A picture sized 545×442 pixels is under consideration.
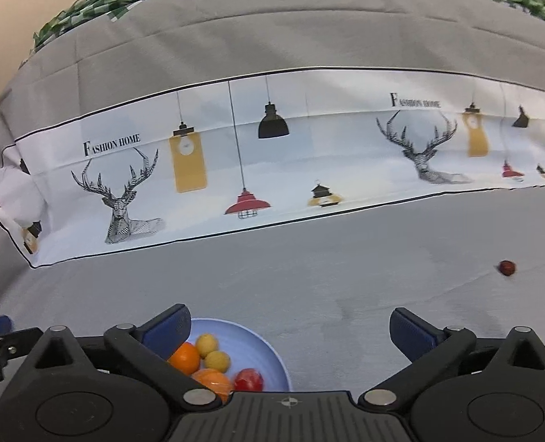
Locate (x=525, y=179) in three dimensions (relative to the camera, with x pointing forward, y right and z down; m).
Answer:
(0.539, 0.594, -0.108)

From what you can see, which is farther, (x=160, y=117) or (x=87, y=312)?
(x=160, y=117)

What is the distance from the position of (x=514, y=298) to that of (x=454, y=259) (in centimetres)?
10.7

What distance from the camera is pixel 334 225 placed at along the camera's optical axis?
47.6 cm

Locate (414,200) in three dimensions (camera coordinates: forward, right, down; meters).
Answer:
(0.506, 0.252, -0.039)

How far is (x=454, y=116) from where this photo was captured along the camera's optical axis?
21.63 inches

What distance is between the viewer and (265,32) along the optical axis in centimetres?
49.4

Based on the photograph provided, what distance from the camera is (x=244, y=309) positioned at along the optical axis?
1.183 feet

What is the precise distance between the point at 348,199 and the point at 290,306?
252mm

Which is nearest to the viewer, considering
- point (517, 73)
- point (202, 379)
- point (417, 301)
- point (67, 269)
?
point (202, 379)

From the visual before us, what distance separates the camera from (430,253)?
1.289 feet

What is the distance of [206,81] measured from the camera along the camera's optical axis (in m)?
0.523

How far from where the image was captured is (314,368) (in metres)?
0.281

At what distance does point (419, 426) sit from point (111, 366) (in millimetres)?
83

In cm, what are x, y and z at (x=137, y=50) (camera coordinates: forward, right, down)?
(49.1, -26.8, -33.7)

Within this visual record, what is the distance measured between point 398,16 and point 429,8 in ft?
0.292

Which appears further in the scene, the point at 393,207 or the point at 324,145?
the point at 324,145

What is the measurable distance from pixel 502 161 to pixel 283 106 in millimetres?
534

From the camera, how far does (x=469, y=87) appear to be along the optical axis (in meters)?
0.526

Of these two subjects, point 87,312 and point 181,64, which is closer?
point 87,312

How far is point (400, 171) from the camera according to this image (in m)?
0.576

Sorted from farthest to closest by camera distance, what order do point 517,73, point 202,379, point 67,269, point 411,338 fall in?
point 517,73
point 67,269
point 202,379
point 411,338

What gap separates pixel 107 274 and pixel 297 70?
1.595ft
